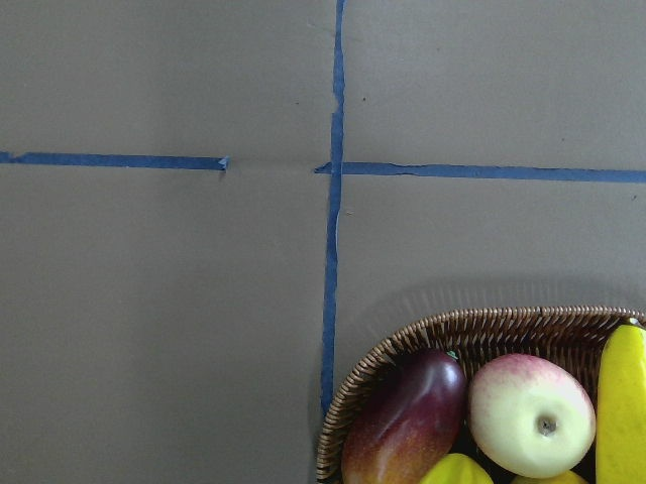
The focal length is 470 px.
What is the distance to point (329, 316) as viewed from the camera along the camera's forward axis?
0.379 meters

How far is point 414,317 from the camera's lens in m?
0.378

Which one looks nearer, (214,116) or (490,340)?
(490,340)

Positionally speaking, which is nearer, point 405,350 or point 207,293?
point 405,350

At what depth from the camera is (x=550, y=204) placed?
0.381 meters

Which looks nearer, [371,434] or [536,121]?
[371,434]

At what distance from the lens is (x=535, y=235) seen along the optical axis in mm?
380

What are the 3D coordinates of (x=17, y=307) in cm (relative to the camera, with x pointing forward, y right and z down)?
(38.4, -25.3, 5.5)

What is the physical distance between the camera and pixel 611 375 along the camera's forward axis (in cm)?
30.6

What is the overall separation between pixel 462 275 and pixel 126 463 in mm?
312

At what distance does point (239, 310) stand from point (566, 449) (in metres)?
0.250

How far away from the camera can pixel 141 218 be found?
15.15 inches

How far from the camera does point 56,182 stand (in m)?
0.387

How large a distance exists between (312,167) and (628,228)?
26.2 centimetres

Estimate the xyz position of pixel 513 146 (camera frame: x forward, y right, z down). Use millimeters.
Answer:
(383, 155, -77)

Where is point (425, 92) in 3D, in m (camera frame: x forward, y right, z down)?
(0.385, 0.083, -0.122)

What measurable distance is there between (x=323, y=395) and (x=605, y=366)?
204mm

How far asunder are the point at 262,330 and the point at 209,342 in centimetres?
4.5

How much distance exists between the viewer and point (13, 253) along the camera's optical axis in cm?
38.6

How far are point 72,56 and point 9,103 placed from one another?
0.065 metres

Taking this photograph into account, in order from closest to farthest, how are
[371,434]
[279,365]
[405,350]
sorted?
[371,434]
[405,350]
[279,365]

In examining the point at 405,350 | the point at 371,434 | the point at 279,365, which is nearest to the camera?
the point at 371,434

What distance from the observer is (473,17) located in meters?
0.387
